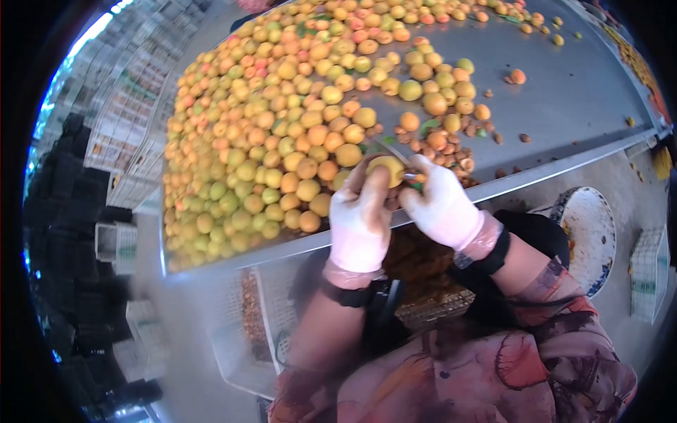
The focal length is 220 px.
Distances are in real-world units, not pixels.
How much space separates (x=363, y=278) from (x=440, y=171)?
154 mm

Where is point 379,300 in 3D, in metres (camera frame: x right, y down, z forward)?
(0.033, 0.104, 0.260)

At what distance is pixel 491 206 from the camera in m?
0.665

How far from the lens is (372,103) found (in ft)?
1.513

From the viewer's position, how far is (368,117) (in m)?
0.395

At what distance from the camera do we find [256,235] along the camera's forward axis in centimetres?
40.7

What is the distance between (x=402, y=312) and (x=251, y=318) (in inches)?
25.07

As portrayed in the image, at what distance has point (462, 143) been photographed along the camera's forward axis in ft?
1.198

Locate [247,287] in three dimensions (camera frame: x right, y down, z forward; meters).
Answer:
(-0.477, 0.309, 0.860)

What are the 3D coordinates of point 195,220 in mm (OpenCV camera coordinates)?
(-353, 4, 391)

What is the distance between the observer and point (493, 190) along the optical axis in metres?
0.296

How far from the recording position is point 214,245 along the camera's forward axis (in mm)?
407

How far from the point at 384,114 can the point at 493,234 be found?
15.62 inches

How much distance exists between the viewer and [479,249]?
0.218 meters

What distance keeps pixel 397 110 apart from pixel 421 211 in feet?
1.121

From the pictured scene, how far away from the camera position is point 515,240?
0.718ft
